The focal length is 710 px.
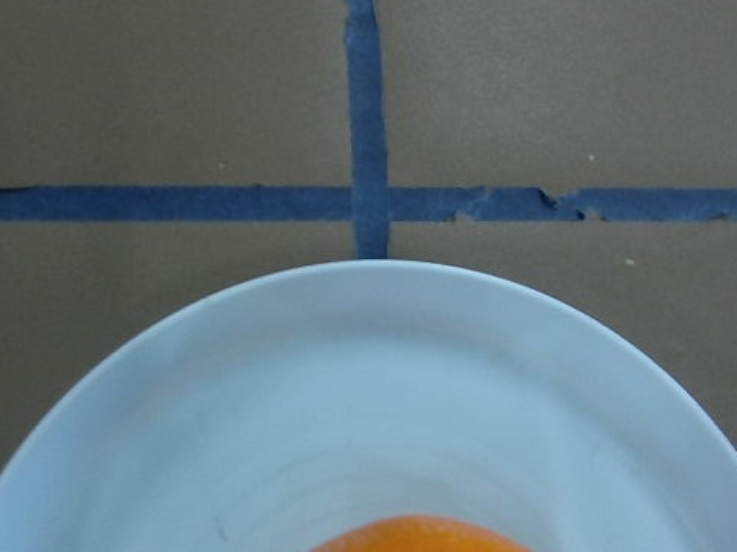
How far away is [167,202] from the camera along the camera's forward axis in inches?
7.29

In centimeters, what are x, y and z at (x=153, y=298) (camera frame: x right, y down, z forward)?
(-5.5, 0.6, 17.9)

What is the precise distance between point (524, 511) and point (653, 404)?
0.132 ft

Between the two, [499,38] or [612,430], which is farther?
[499,38]

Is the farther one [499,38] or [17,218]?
[499,38]

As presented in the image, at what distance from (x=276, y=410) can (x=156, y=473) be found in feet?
0.102

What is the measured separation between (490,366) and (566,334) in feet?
0.066

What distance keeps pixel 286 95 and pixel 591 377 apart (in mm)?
110

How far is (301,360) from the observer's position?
17.1cm

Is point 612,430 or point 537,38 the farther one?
point 537,38

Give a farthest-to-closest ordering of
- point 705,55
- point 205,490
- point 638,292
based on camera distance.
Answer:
point 705,55, point 638,292, point 205,490

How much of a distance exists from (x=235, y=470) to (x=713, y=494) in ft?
0.372

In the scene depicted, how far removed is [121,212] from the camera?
0.602 feet

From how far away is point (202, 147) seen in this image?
0.190 m

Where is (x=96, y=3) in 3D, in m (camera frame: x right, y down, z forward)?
(-0.076, -0.076, 0.197)

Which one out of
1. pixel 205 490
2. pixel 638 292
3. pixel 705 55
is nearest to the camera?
pixel 205 490

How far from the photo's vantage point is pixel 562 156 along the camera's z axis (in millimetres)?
199

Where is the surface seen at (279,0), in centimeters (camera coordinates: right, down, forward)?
(-2.5, -7.9, 20.3)

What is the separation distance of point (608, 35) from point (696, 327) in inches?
3.49

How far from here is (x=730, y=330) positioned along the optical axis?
0.625ft

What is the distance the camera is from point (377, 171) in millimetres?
193

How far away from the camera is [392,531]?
153 millimetres

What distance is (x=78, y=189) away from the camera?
18.4cm
